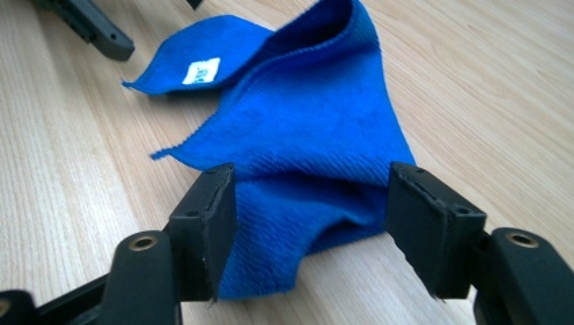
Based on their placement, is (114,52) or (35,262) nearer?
(35,262)

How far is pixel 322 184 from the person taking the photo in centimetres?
15.8

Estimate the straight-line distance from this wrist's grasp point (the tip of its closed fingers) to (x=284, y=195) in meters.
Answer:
0.030

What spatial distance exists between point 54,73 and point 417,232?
0.244 metres

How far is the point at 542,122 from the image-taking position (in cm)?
22.0

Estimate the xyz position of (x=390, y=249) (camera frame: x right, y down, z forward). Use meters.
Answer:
(0.054, 0.045, 0.153)

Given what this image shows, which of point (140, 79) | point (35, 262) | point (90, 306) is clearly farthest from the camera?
point (140, 79)

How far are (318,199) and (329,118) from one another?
50mm

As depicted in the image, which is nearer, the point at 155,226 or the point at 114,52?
the point at 155,226

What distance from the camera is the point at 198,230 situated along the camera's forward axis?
0.067m

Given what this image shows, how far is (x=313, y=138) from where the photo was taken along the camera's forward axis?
0.155 m

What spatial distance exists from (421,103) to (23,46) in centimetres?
29.6

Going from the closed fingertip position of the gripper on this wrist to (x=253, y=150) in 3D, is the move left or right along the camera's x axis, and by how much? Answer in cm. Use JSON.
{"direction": "left", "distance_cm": 2.5}

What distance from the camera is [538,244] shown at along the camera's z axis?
62 millimetres

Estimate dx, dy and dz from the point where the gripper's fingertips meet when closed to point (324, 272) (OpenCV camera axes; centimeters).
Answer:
(1.0, 4.8, 3.2)

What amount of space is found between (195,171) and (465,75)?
0.751 ft

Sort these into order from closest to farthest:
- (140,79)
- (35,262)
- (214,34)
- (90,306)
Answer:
(90,306)
(35,262)
(140,79)
(214,34)

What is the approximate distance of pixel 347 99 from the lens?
0.173 m

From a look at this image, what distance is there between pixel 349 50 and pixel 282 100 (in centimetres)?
5.1

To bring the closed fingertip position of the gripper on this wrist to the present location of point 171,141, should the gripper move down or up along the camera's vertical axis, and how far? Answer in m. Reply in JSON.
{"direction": "up", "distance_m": 0.019}

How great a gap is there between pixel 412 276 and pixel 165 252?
0.129m

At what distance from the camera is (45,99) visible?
18.8 cm

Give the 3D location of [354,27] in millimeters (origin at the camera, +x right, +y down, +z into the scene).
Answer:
(38, -76, 165)

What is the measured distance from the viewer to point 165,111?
0.630ft

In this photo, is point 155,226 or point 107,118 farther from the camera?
point 107,118

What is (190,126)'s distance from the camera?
0.613 feet

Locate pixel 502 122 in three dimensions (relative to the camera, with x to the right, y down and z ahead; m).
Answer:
(0.160, -0.029, 0.216)
